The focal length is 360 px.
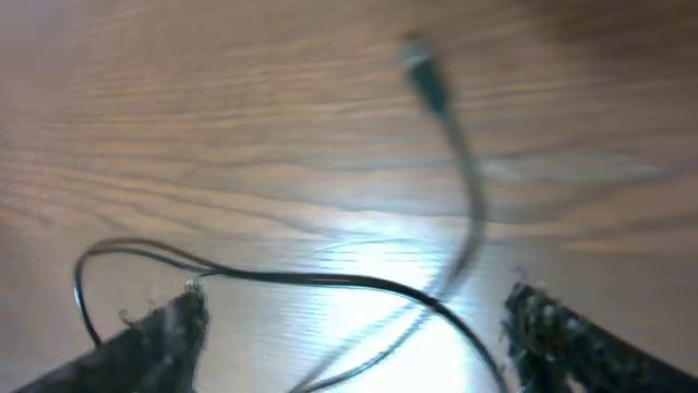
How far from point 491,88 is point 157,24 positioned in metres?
0.228

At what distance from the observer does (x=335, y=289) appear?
248mm

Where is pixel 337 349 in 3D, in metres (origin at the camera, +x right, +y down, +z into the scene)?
(-0.006, 0.113, 0.258)

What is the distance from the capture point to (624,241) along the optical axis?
0.187 m

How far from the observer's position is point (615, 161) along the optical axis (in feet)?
0.592

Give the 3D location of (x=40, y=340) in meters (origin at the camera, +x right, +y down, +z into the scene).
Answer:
(-0.325, 0.155, 0.374)

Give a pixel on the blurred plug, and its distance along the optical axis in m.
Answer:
(421, 74), 0.201 m

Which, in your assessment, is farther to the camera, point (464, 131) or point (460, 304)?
point (460, 304)

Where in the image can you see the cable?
(326, 281)

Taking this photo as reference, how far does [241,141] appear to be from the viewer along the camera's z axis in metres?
0.247

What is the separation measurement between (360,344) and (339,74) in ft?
0.603

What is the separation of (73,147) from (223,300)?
184mm

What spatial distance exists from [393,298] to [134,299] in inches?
9.29

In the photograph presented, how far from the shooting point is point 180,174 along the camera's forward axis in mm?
269

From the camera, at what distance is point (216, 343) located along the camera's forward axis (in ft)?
0.967

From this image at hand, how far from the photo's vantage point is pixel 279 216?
0.250 meters

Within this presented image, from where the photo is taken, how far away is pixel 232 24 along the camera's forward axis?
0.230 metres

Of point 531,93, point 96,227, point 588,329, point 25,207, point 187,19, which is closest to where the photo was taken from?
point 588,329

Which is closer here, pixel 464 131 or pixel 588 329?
pixel 588 329
